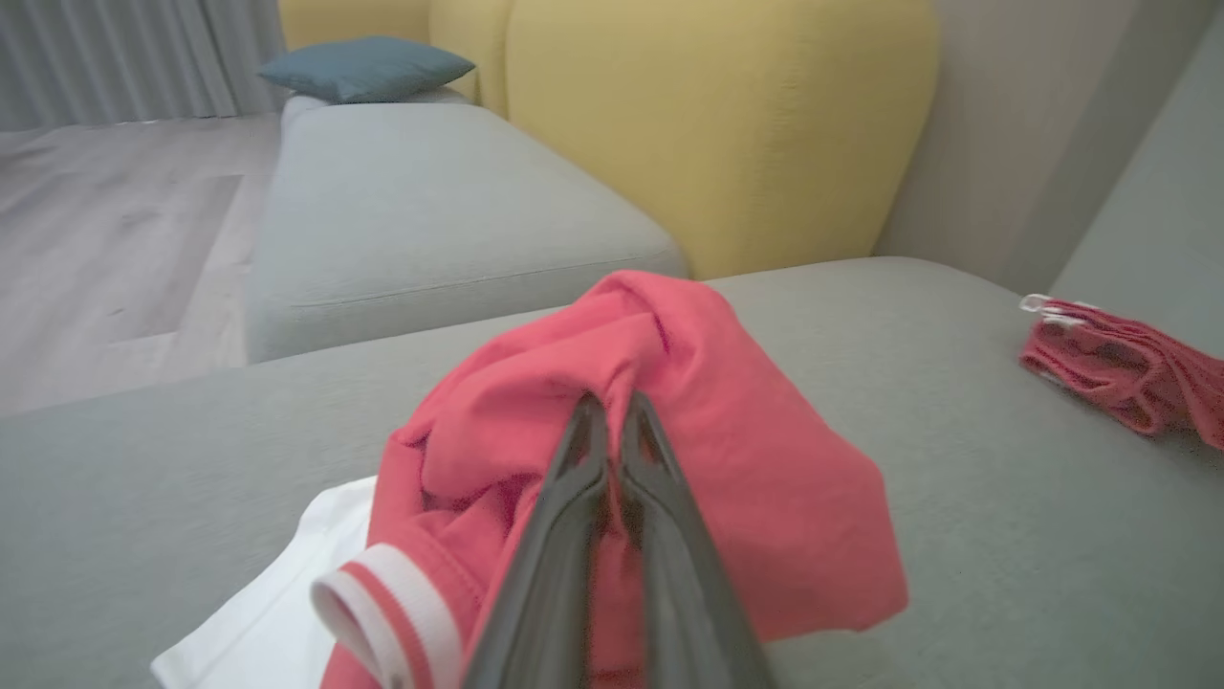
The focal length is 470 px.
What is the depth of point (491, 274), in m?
0.559
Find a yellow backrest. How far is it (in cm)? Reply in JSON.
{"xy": [732, 106], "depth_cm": 59.9}
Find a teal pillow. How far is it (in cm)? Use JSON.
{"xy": [376, 68], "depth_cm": 132.4}
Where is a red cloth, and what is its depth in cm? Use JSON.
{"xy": [818, 596], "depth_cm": 10.9}
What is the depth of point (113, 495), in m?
0.237
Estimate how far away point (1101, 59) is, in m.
0.498
